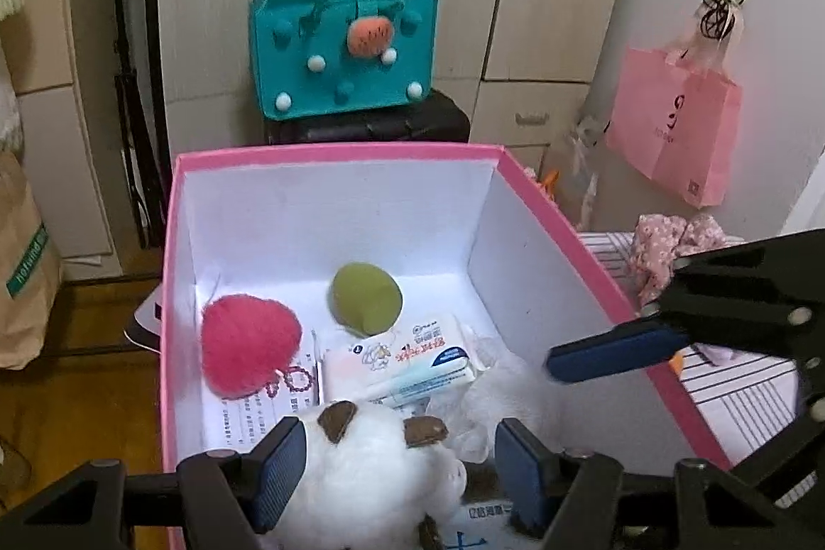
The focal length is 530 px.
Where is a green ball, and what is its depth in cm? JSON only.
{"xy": [366, 297], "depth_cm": 32.6}
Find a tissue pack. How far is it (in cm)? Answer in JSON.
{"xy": [398, 361], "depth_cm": 27.7}
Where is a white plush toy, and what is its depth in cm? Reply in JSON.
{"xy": [370, 485], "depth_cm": 19.0}
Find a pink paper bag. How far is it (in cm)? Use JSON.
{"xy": [675, 130], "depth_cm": 93.0}
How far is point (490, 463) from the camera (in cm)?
24.3
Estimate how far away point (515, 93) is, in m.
1.176
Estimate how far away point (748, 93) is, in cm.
79.7
